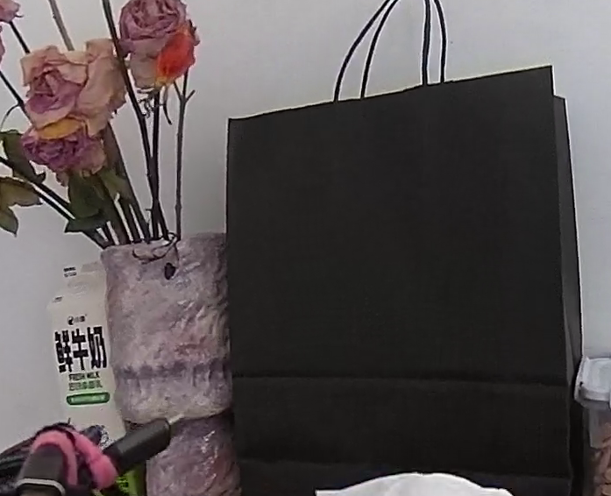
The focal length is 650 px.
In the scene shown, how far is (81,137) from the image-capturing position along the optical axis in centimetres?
45.5

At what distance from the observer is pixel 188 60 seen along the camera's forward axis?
0.390 meters

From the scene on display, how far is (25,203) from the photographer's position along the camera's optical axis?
54.1 centimetres

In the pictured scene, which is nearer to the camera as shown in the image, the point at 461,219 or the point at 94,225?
the point at 461,219

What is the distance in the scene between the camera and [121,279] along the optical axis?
1.715 feet

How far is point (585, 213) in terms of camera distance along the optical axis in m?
0.473

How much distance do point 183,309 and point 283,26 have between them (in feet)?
0.905

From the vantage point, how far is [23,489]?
13.0cm

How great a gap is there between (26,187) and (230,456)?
0.975 ft

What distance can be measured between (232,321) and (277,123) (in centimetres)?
15.2

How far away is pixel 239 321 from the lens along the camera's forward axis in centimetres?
49.0

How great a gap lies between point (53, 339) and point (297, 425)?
278 mm

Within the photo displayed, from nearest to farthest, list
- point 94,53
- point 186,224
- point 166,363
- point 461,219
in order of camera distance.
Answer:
1. point 461,219
2. point 94,53
3. point 166,363
4. point 186,224

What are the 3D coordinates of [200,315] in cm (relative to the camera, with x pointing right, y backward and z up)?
(-8.4, -51.8, -5.1)

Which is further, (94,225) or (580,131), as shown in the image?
(94,225)

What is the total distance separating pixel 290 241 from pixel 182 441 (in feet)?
0.637

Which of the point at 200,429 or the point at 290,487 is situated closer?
the point at 290,487

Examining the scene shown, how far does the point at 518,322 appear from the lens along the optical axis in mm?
385

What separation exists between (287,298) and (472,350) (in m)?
0.141

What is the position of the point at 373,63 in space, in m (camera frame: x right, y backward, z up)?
(0.052, -0.547, 0.160)

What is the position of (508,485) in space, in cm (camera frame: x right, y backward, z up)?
(13.0, -38.6, -15.2)

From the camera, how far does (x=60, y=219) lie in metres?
0.736

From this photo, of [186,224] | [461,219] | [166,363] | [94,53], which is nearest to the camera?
[461,219]
